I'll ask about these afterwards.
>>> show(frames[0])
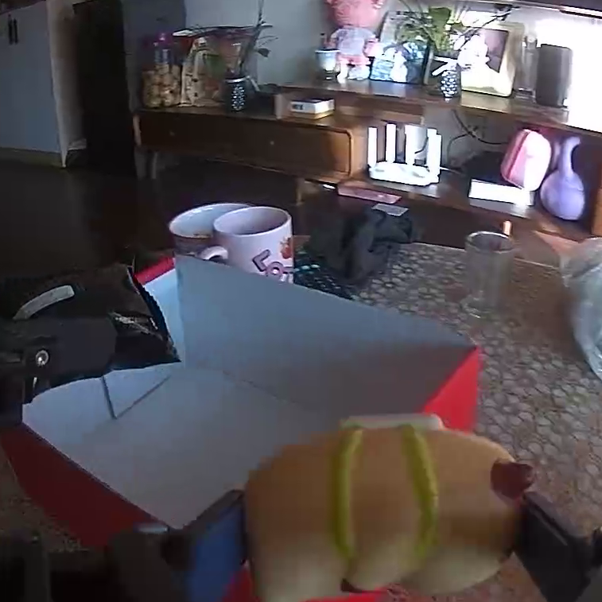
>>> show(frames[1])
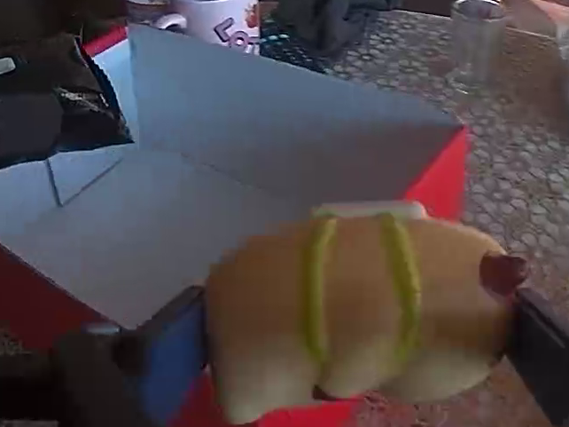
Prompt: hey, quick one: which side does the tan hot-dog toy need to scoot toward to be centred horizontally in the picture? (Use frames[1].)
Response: left

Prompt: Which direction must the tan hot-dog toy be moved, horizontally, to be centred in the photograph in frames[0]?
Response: left

